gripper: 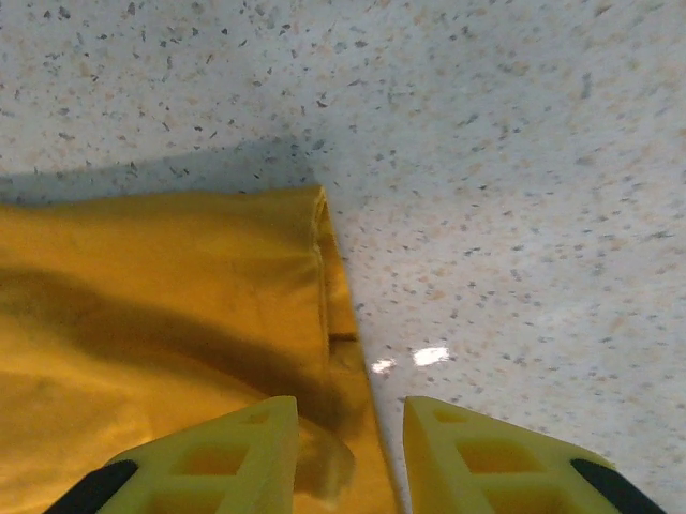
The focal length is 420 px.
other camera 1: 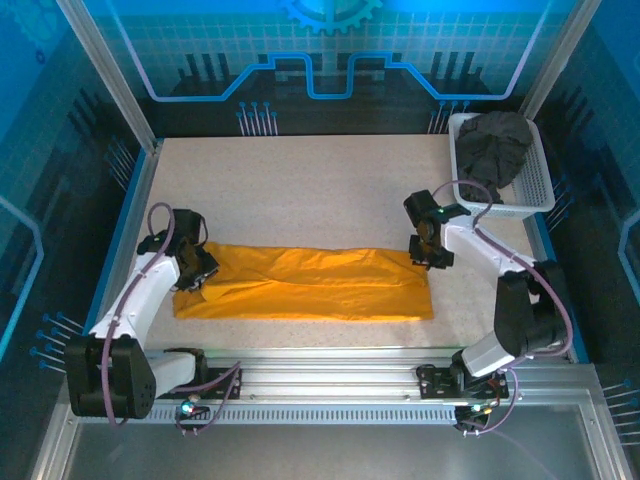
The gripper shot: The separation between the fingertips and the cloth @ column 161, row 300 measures 7.8 centimetres.
